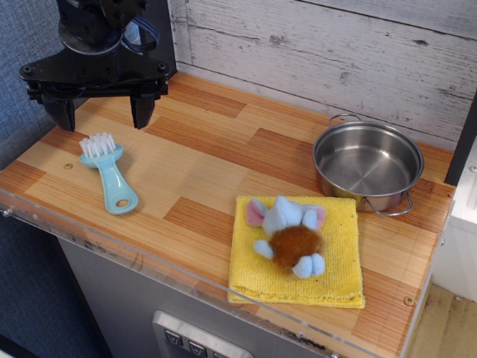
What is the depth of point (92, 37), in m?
0.315
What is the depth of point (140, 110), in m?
0.400
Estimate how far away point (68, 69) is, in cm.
36.4
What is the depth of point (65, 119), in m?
0.394
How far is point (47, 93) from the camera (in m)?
0.368
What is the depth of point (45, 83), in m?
0.368
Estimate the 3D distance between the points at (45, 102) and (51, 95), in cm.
0.7
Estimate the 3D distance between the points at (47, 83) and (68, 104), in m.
0.033
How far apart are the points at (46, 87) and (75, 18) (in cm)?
8.0
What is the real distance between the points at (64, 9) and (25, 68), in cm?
7.5
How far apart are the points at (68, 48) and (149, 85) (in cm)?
7.6
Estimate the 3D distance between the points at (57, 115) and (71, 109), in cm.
2.8
